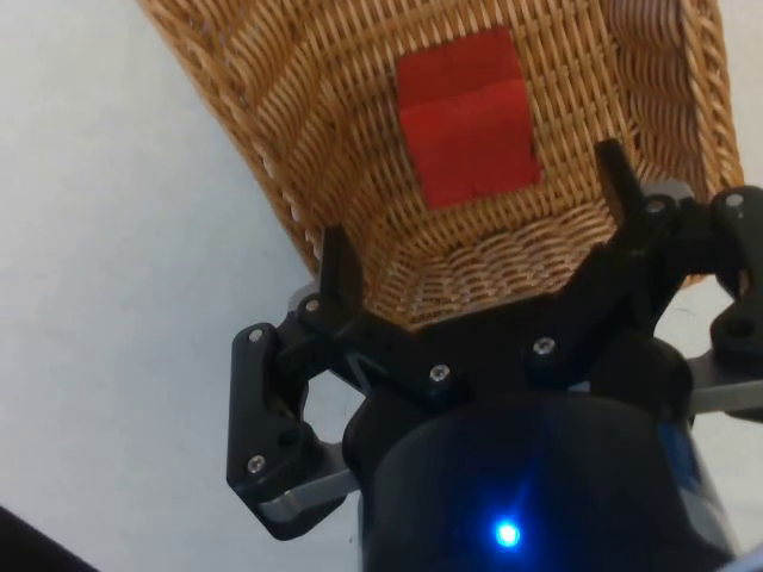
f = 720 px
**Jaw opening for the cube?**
50 mm

